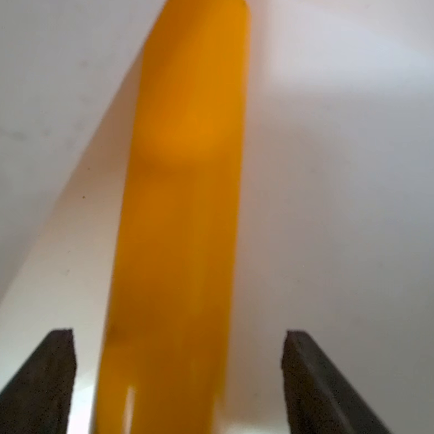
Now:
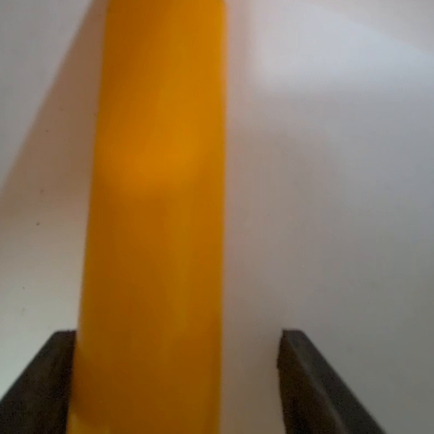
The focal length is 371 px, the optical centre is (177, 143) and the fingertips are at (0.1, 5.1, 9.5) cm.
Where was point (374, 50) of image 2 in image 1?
[386, 56]
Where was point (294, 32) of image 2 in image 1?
[312, 32]
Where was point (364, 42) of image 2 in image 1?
[377, 49]
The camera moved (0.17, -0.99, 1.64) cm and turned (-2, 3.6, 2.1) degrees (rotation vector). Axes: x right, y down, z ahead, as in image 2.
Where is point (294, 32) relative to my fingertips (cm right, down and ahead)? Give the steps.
Same point in image 1: (312, 32)
Lens distortion: small
Corrected for the turn = (312, 32) rotated by (2, -3.6, -2.1) degrees = (283, 16)
Parallax in y = 16 - 32 = -16 px
Pixels from centre = 16 - 143 = -127 px
Depth = (focal length · move down - pixels from centre · move ahead) / parallax = (371 · (-0.99) - (-127) · 1.64) / (-16) = (-367.29 - (-208.28)) / (-16) = -159.01 / (-16) = 9.9 cm
Right of the camera ≈ 3.1 cm
Down from the camera ≈ -2.8 cm
Offset = (right, down, depth) - fingertips = (3.1, -2.8, 9.9) - (0.1, 5.1, 9.5) = (3.0, -7.9, 0.4) cm
Would the fingertips close on that exact spot? no
